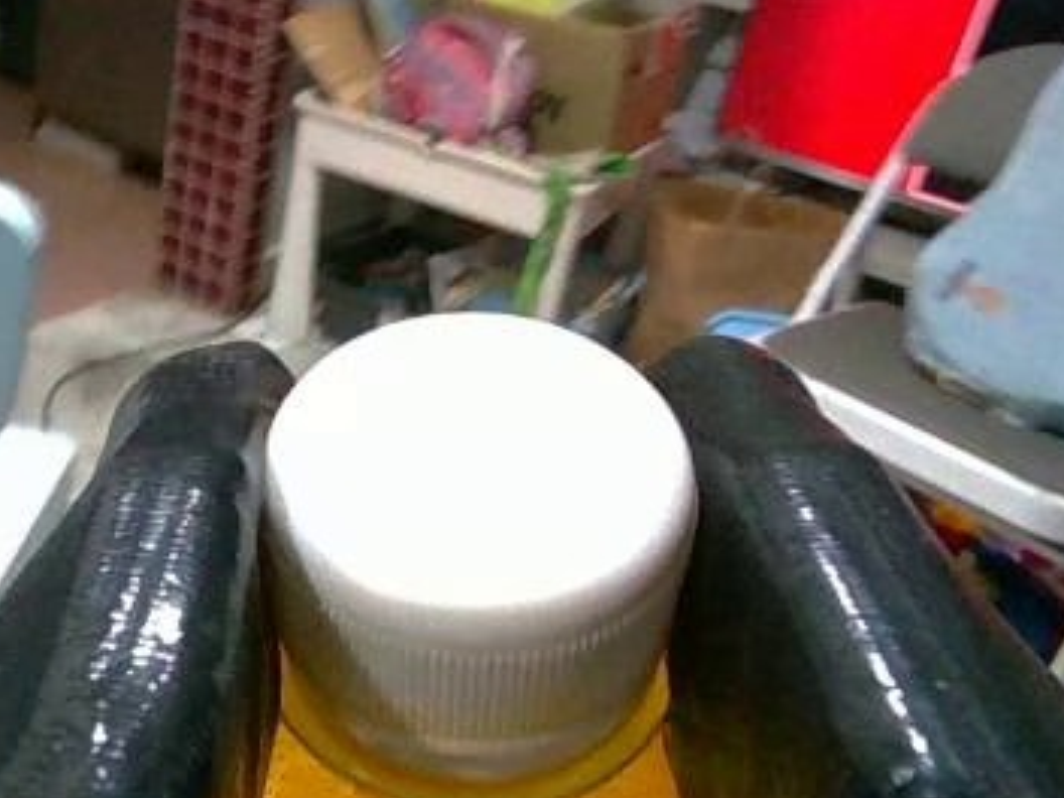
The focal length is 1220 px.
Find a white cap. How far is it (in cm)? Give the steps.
Pixel: (482, 479)
Edge pixels: (276, 548), (687, 548)
Span in pixels = 687 − 276 = 411 px
True span ≈ 2.5 cm
Depth = focal length × true span / span in pixels = 1220 × 2.5 / 411 = 7.4 cm
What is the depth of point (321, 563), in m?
0.074
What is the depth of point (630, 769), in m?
0.087
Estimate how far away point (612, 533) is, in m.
0.071
